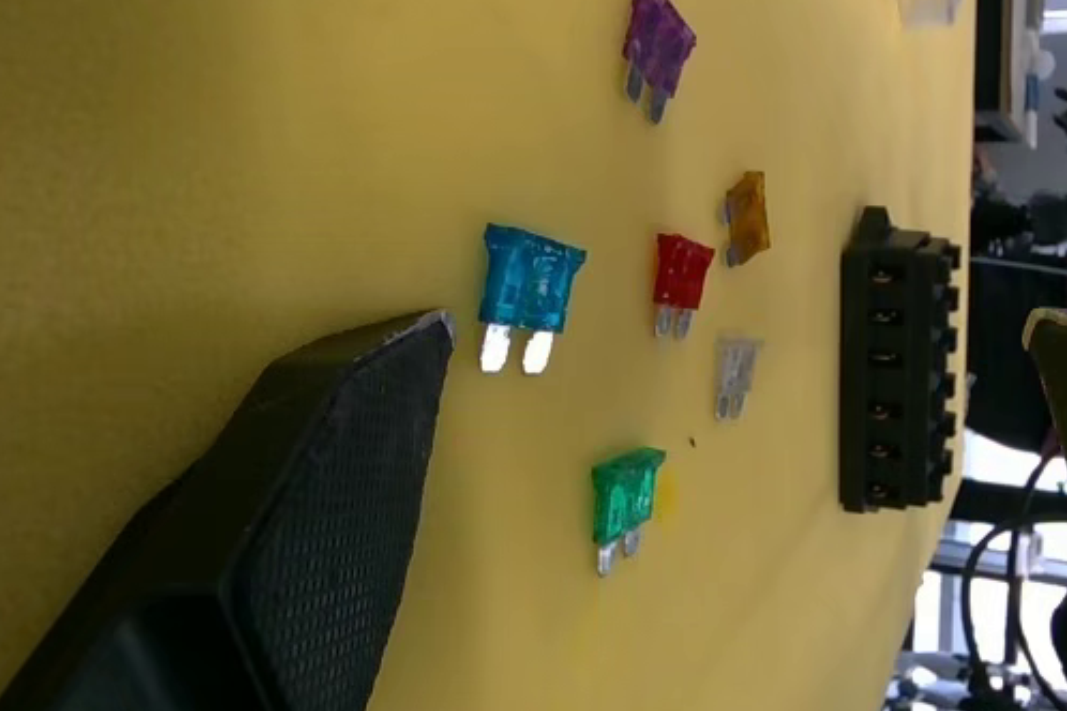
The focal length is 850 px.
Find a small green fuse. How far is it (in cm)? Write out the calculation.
Location: (626, 478)
Opposite edges: (602, 575), (632, 450)
Apparent span = √((632 - 602)² + (575 - 450)²) = 129 px
Actual span ≈ 2.2 cm
Distance = focal length · actual span / apparent span = 850 · 2.2 / 129 = 14.5 cm
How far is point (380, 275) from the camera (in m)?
0.098
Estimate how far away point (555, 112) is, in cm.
12.9
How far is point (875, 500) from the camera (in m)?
0.296
